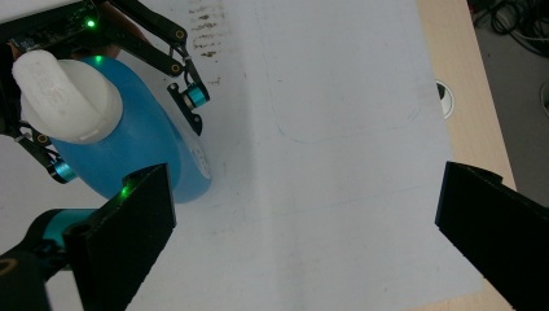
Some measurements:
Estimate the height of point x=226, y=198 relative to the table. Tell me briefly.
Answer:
Relative to the table, the height of point x=226, y=198 is 0.000 m.
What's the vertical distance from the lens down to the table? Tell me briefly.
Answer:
The lens's height over the table is 0.307 m.
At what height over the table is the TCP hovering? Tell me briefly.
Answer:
The fingertips are 0.196 m off the table.
